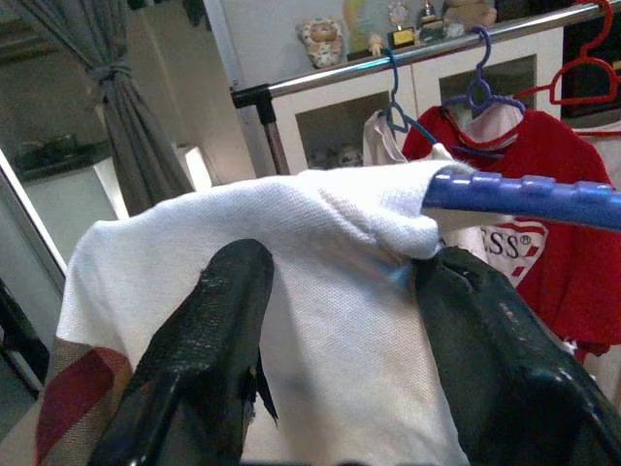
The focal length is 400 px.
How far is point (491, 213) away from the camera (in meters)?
0.092

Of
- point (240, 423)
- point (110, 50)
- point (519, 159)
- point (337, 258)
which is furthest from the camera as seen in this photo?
point (110, 50)

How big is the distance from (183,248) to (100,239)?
1.30 inches

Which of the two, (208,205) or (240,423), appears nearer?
(240,423)

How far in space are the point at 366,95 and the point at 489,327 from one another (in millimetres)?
892

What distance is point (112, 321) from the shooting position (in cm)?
13.2

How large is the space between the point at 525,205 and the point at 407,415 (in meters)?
0.063

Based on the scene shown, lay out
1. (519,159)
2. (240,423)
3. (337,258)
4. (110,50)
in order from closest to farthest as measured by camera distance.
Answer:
(240,423) < (337,258) < (519,159) < (110,50)

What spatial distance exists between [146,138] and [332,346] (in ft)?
3.675

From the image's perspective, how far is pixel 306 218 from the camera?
3.69 inches

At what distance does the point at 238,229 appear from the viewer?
106 mm

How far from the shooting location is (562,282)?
0.465 meters

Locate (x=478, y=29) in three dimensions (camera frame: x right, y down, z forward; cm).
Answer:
(19.1, -23.0, 44.9)

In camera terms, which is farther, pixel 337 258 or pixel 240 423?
pixel 337 258

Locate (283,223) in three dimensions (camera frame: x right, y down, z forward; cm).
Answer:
(-0.7, -0.2, 9.8)

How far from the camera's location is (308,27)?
3.569ft

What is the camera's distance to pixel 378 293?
10.2cm

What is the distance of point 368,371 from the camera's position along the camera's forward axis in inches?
4.22

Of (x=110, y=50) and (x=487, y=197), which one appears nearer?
(x=487, y=197)

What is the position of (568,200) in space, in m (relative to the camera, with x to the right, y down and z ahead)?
(0.053, -0.006, 0.081)

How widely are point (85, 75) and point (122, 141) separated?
189 millimetres

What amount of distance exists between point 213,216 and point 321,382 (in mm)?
56

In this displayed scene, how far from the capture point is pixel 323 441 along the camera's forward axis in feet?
0.385
